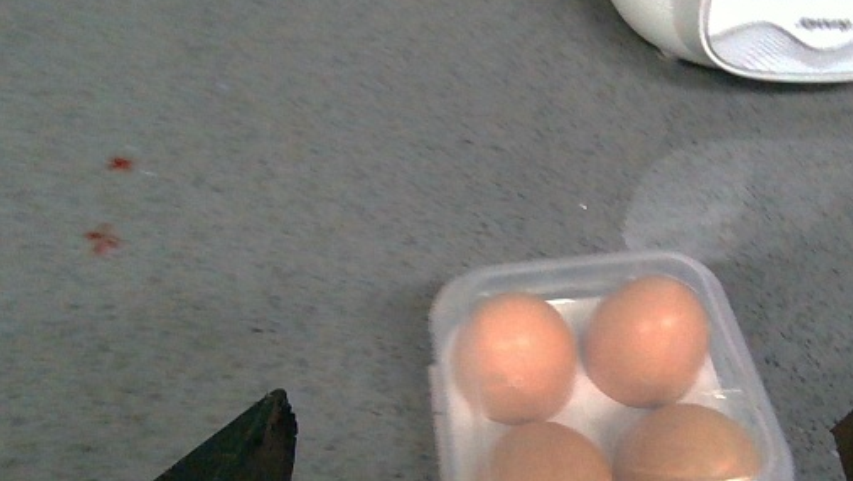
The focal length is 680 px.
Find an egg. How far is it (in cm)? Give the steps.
Pixel: (646, 341)
Endpoints: (617, 400), (677, 281)
Size in the image = sqrt((677 - 617)^2 + (400 - 281)^2) = 133 px
Actual size: about 4.4 cm
Depth = focal length * actual size / size in the image = 680 * 4.4 / 133 = 22.5 cm
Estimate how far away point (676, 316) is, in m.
0.218
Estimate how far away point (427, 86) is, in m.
0.369
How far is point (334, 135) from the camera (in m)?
0.340
